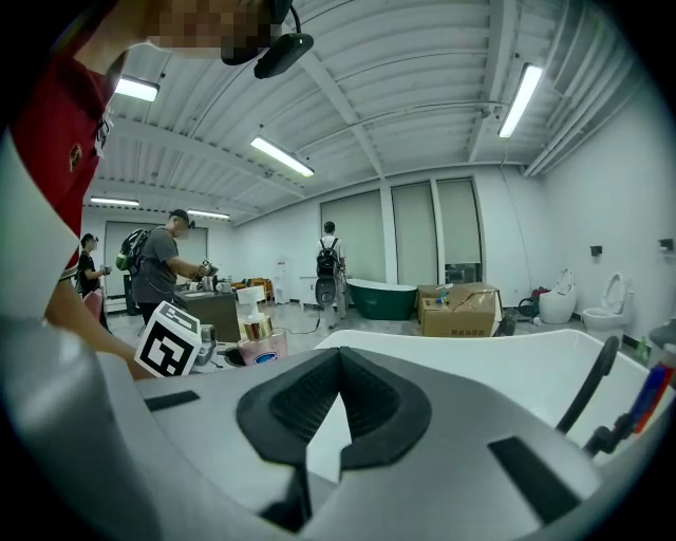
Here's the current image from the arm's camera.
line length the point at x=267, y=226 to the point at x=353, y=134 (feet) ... 12.1
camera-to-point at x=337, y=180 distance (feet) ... 11.1
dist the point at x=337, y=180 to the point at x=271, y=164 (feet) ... 4.8
